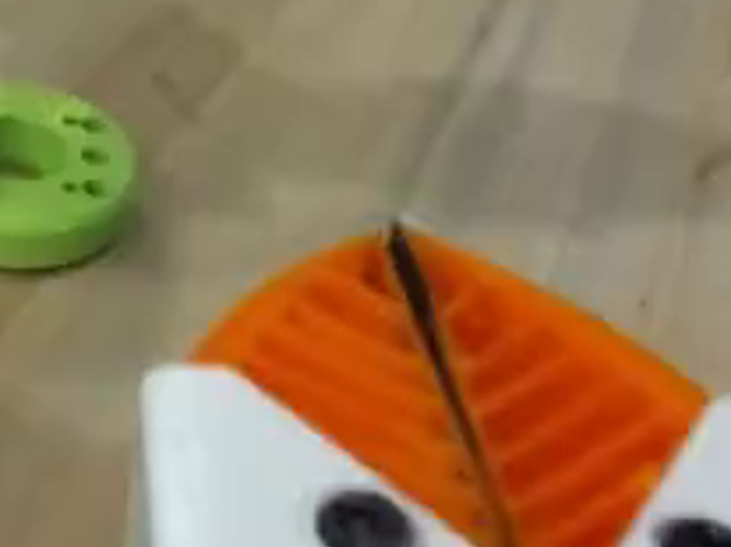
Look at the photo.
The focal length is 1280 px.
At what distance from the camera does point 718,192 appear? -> 567 millimetres
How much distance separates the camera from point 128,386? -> 385 millimetres
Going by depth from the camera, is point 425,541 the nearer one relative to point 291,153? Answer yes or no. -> yes
